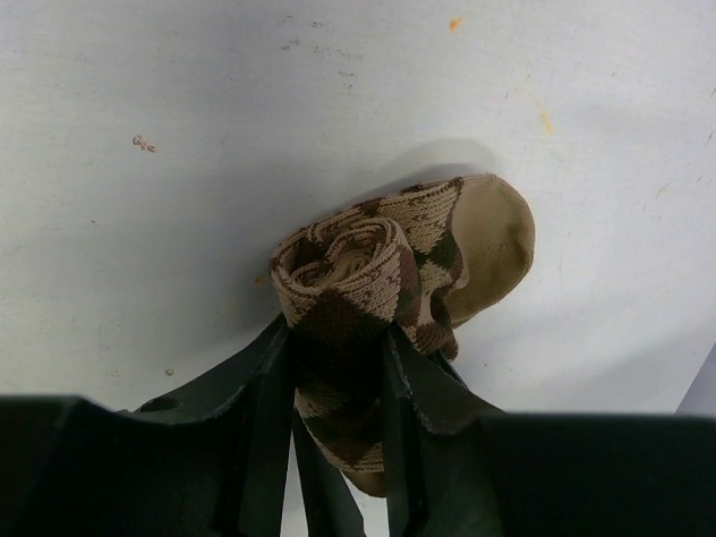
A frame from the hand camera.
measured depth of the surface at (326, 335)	126 mm
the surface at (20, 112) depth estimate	100 mm
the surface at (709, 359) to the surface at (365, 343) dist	627 mm
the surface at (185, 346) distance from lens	148 mm
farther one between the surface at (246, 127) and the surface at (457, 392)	The surface at (246, 127)
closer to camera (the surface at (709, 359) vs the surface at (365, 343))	The surface at (365, 343)
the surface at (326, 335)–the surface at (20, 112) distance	91 mm
